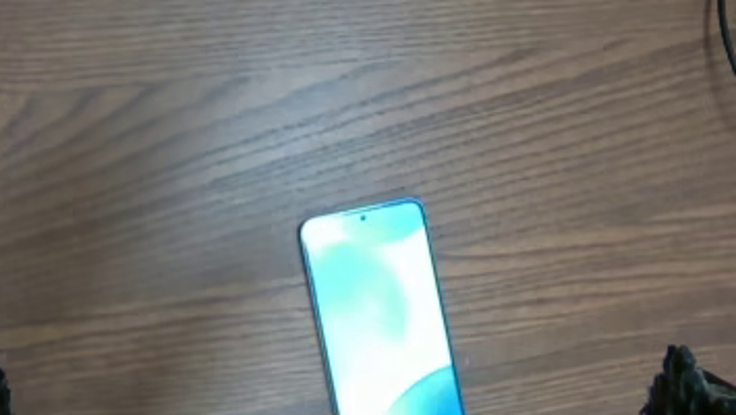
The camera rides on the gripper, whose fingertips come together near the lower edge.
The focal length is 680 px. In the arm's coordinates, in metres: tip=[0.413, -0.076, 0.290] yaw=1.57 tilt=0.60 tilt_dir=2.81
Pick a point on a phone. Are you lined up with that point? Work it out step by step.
Phone: at (382, 322)
Where the gripper would land, going straight down: (223, 267)
Offset right in the picture ≈ 0.091 m
Offset up in the picture ≈ -0.031 m
Picture right, in the arm's axes = (cos(yaw), sin(yaw)) = (cos(1.57), sin(1.57)) = (0.001, 1.000)
Picture up, in the arm's axes = (-sin(yaw), cos(yaw)) = (-1.000, 0.001)
Move = offset right × picture right + offset up × picture up = 0.091 × (0.001, 1.000) + (-0.031) × (-1.000, 0.001) = (0.031, 0.091) m
Target = tip + move = (0.413, -0.076) + (0.031, 0.091) = (0.444, 0.015) m
Length of the move = √(0.031² + 0.091²) = 0.096 m
Lined up (within 0.02 m)? 0.096 ≥ 0.02, so no
